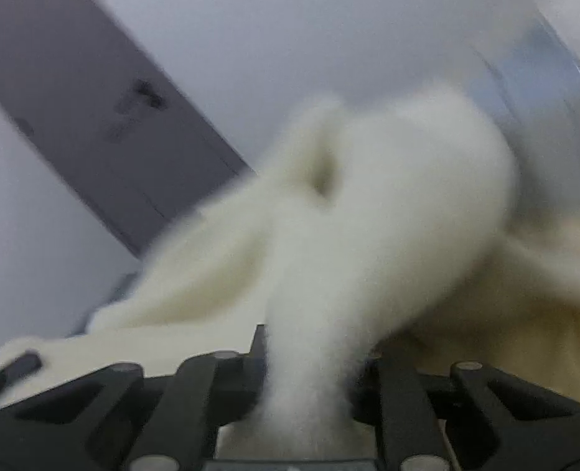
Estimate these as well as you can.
Question: Give a pixel on the grey door, and its distance along the optical axis in cm.
Answer: column 78, row 107, 168 centimetres

